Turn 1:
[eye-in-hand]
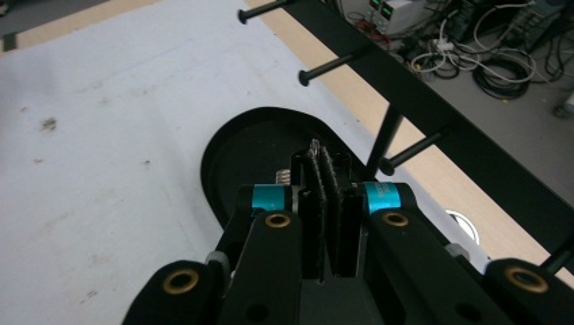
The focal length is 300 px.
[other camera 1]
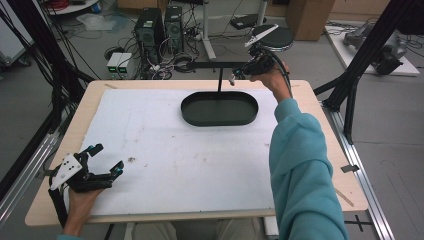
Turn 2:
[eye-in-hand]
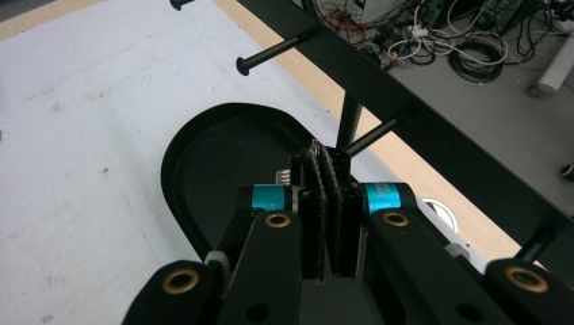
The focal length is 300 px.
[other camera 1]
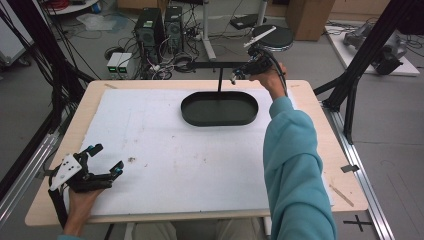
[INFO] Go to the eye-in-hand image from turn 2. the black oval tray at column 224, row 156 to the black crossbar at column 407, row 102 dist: 0.239 m
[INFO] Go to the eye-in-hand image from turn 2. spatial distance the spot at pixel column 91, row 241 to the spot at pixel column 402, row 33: 1.507 m
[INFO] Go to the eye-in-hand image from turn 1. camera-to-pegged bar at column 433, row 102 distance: 0.143 m
